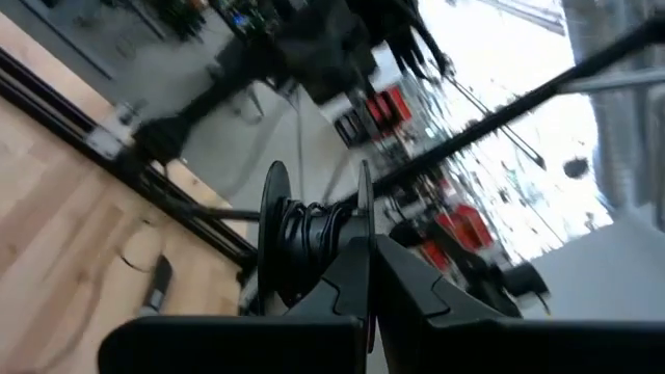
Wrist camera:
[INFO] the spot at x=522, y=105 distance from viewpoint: 664 millimetres
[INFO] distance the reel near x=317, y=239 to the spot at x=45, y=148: 661 millimetres
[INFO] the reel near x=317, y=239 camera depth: 124 millimetres
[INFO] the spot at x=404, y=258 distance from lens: 84 millimetres
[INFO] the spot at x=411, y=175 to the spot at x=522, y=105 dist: 256 millimetres
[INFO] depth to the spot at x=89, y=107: 681 millimetres
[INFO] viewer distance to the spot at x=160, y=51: 2582 millimetres
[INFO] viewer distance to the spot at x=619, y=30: 2289 millimetres
